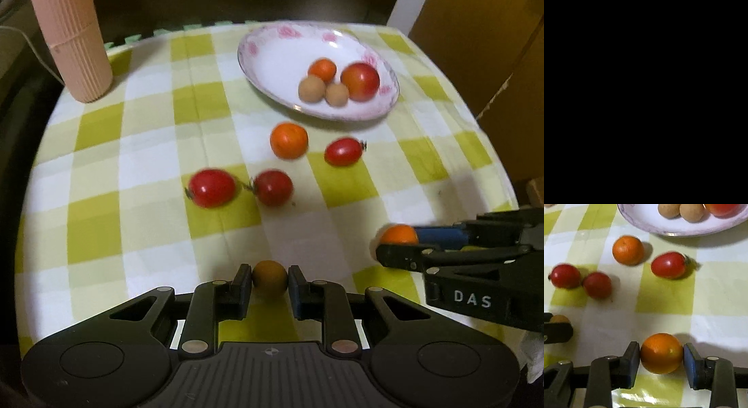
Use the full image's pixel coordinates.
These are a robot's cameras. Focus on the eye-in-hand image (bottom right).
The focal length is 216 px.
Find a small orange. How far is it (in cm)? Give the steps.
Pixel: (662, 352)
Edge pixels: (662, 333), (662, 374)
Size in pixels = 374 − 333 = 41 px
Physical size ≈ 2.7 cm
Depth = focal length × physical size ÷ size in pixels = 216 × 2.7 ÷ 41 = 14.2 cm
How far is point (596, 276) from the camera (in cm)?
20.9
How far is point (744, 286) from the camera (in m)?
0.188
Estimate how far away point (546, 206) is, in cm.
32.5
